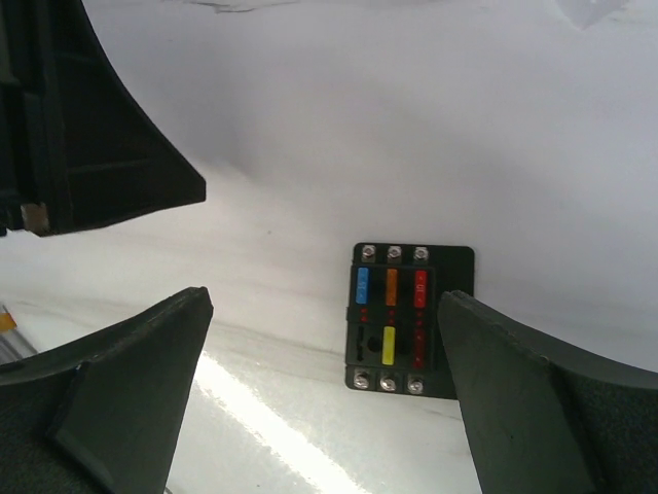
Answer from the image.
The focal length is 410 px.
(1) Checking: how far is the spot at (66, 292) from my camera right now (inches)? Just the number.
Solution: 11.0
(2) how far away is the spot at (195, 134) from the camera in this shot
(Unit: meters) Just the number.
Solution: 0.281
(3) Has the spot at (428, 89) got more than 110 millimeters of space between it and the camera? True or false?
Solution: true
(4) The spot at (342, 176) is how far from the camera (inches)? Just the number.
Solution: 10.0
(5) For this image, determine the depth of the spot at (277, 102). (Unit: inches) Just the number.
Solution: 10.7
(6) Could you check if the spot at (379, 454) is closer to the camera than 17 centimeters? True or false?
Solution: false
